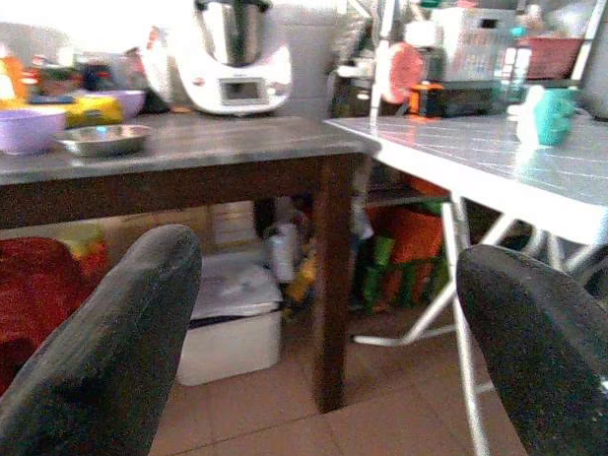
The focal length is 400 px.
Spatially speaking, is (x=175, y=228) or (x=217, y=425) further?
(x=217, y=425)

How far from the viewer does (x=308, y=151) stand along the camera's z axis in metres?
0.703

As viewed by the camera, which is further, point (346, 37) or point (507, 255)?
point (346, 37)

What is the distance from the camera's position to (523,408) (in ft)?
0.248

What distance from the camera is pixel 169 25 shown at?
116.4 cm

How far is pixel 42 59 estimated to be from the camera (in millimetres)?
998

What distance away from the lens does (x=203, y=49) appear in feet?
3.381

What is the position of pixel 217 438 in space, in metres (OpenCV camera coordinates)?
(-0.213, 0.517, 0.977)

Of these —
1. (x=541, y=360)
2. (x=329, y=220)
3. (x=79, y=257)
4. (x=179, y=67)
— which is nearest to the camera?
(x=541, y=360)

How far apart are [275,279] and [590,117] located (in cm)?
96.0

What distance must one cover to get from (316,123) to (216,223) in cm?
49.2

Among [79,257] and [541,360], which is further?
[79,257]

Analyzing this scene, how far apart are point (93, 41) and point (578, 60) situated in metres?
1.463

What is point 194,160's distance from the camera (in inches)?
25.32

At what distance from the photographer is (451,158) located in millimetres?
623

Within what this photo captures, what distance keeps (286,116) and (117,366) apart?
3.327 ft

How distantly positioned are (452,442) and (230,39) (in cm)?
113.4

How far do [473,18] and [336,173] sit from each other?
673 mm

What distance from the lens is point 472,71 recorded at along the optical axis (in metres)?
1.124

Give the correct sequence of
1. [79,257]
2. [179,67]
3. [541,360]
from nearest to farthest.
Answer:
1. [541,360]
2. [179,67]
3. [79,257]

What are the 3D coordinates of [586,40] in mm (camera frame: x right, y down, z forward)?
(873, -578, 1224)

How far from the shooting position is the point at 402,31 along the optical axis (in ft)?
4.078

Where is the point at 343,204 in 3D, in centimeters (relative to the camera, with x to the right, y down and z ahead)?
(7.8, -4.8, 79.5)
